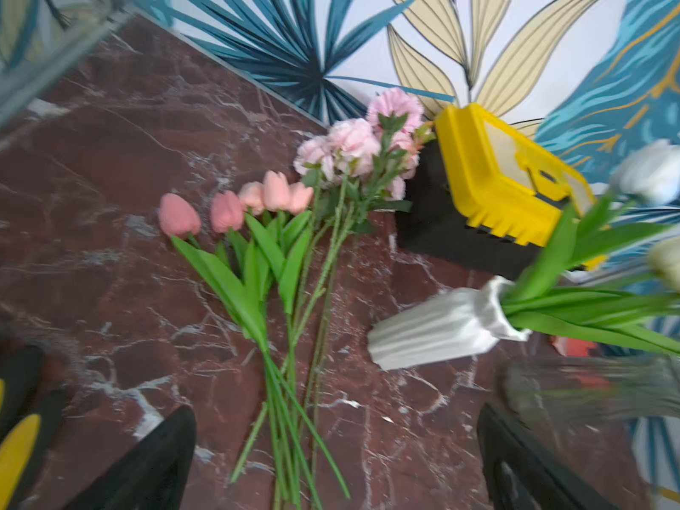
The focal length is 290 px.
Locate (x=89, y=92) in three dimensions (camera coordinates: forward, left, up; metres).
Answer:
(0.325, 0.290, 0.176)

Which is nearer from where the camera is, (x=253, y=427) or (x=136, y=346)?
(x=136, y=346)

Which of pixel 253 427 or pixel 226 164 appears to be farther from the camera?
pixel 226 164

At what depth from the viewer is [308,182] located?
416 mm

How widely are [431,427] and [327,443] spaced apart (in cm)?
15.5

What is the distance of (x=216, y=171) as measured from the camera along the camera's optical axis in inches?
14.56

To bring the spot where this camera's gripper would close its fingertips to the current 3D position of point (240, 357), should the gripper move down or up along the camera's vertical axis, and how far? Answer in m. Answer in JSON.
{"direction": "down", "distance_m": 0.051}

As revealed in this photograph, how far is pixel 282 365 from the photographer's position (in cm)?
31.6

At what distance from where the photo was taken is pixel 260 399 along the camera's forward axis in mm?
292

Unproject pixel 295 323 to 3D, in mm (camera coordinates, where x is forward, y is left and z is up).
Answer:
(336, 53, -75)

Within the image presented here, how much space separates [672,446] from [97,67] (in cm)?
119.3

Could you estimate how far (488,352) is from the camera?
0.498 meters

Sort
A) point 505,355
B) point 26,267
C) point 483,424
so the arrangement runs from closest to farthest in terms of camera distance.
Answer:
point 483,424 < point 26,267 < point 505,355

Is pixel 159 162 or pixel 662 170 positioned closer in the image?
pixel 662 170

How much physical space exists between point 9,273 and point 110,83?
23.6cm

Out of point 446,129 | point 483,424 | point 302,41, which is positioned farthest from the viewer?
point 302,41

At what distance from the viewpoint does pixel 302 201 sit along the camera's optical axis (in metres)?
0.373

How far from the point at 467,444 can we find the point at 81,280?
1.606 feet

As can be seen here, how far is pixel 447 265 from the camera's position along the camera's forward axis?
535mm

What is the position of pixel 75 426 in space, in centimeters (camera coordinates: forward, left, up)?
(21.9, 20.6, -12.5)

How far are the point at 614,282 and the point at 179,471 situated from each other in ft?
0.968

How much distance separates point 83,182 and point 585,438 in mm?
862

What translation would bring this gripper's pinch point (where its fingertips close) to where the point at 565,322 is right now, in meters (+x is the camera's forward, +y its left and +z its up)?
(0.130, -0.177, 0.001)

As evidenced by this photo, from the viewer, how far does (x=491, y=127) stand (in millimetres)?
417

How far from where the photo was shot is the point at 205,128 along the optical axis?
1.266ft

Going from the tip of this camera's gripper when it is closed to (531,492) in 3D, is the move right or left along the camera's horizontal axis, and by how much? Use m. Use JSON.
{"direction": "right", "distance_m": 0.048}

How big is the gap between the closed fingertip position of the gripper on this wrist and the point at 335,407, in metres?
0.258
